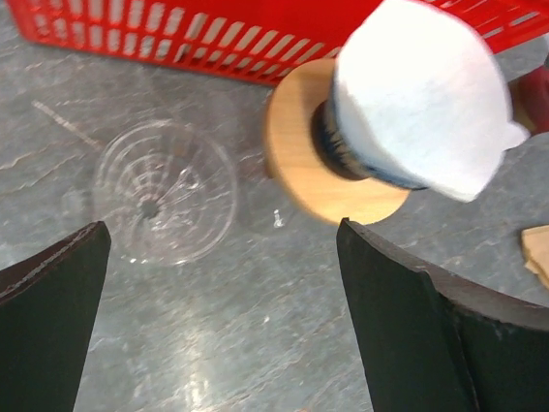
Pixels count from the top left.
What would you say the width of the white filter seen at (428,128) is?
Around 10.8 cm across.
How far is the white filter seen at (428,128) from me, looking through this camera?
About 21.0 cm.
